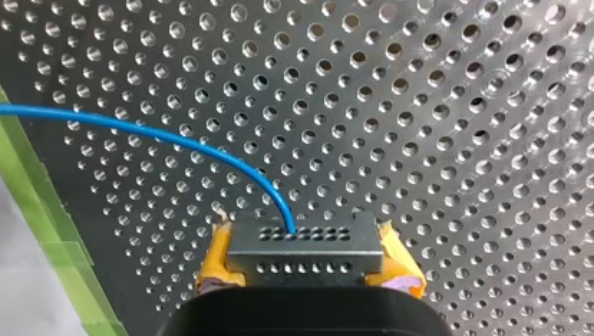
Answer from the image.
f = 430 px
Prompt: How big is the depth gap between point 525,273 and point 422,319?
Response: By about 0.211 m.

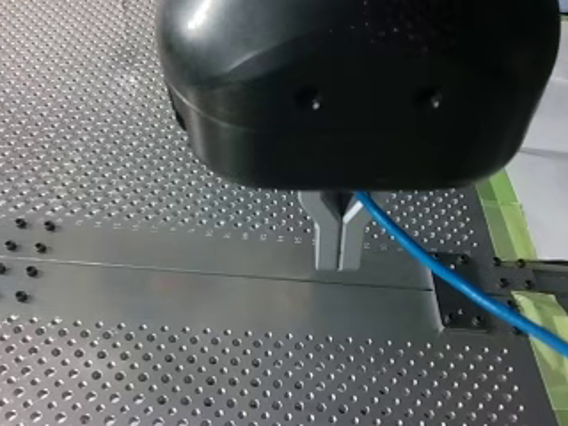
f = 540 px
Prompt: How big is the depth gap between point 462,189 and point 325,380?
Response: By about 0.201 m.

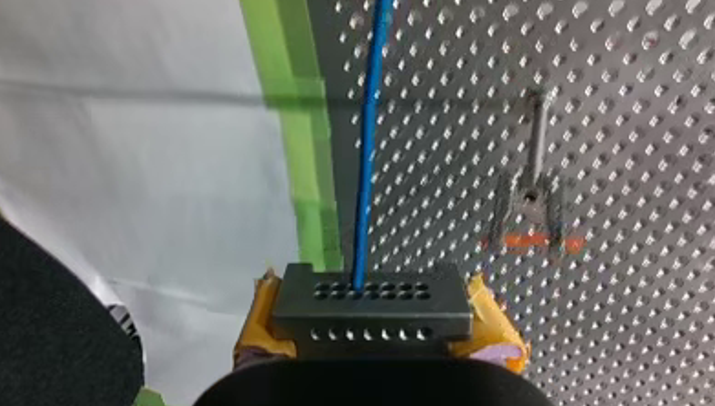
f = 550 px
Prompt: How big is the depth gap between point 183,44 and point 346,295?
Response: By about 0.300 m.

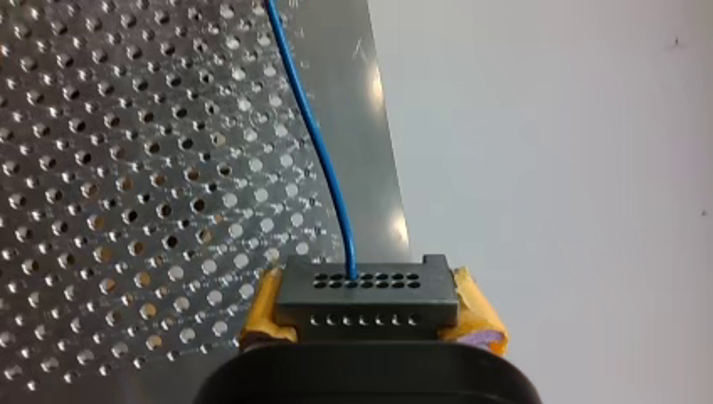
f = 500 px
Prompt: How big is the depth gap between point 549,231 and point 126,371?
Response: By about 0.077 m.

